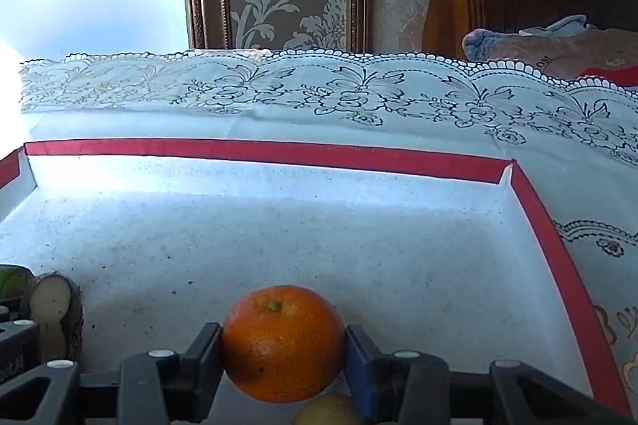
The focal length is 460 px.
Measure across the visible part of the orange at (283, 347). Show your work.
Real span ≈ 3.5 cm
Opposite edges: (283, 286), (283, 402)
Apparent span = 402 - 286 = 116 px
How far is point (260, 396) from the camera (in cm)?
12.6
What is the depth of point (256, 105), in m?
0.41
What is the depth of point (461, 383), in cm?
8.4
